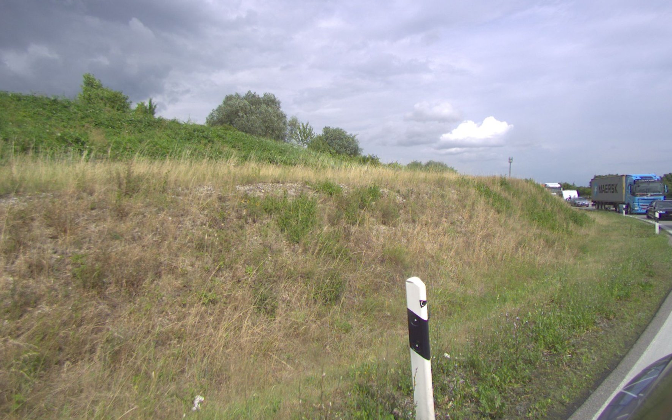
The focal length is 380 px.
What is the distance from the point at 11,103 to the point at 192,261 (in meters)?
17.0

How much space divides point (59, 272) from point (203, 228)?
2120mm

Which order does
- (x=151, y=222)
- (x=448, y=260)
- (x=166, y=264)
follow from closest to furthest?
(x=166, y=264), (x=151, y=222), (x=448, y=260)

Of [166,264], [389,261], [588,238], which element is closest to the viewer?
[166,264]

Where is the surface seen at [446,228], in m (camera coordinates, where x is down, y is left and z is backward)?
(0.50, -3.07, -10.58)

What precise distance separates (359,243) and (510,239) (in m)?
6.39

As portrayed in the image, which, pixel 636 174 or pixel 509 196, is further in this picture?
pixel 636 174

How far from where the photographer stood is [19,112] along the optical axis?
1613cm

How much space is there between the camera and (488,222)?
1293 centimetres

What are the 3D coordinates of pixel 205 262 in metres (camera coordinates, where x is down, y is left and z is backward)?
(0.77, 1.96, -5.67)

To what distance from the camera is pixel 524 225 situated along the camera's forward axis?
14.7m

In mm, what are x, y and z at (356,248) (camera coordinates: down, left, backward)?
(747, -423, -7682)

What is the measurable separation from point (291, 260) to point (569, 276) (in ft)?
19.7

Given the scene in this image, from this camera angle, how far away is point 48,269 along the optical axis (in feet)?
15.3

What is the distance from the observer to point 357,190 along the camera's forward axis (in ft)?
32.0

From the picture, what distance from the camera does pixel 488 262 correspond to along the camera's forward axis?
9901mm

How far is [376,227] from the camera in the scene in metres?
8.84

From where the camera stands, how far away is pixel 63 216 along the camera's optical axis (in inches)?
207

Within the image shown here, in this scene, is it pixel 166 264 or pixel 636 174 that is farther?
pixel 636 174

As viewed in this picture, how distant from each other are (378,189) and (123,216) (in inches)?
249

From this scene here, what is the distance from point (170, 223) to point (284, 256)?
75.6 inches

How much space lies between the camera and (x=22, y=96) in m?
17.2

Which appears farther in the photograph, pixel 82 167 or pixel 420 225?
pixel 420 225
